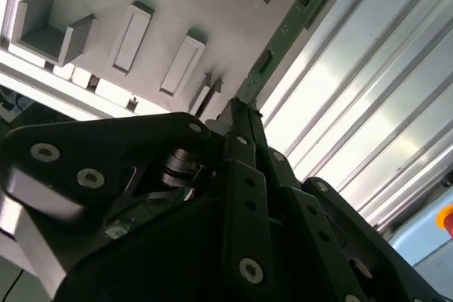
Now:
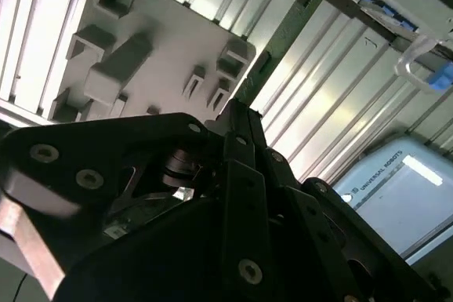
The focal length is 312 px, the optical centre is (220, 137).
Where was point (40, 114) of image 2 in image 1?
[6, 49]
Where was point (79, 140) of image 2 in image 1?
on the gripper
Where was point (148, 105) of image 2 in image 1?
[189, 25]
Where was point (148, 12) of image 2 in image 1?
out of view
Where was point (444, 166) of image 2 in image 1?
out of view
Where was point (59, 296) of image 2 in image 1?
on the gripper
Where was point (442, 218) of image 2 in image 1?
out of view
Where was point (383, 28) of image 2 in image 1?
out of view
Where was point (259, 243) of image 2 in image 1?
on the gripper
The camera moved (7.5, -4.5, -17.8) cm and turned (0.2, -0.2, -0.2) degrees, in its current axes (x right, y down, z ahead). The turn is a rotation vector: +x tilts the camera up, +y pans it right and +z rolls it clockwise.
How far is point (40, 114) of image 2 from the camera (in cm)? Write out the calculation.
In image 1: (6, 49)
Lens distortion: small
With the camera's turn undone = (6, 49) rotated by (-0.2, 0.2, 0.2) degrees = (8, 50)
Parallax in y = 50 - 114 = -64 px
Pixels from centre = 50 - 137 = -87 px
Depth = (focal length × move down - pixels from centre × move ahead) / parallax = (312 × (-4.5) - (-87) × (-17.8)) / (-64) = (-1404 - 1548.6) / (-64) = -2952.6 / (-64) = 46.1 cm
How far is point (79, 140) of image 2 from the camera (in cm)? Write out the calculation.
In image 1: it moves with the camera, so can't triangulate
Estimated depth ≈ 8.3 cm
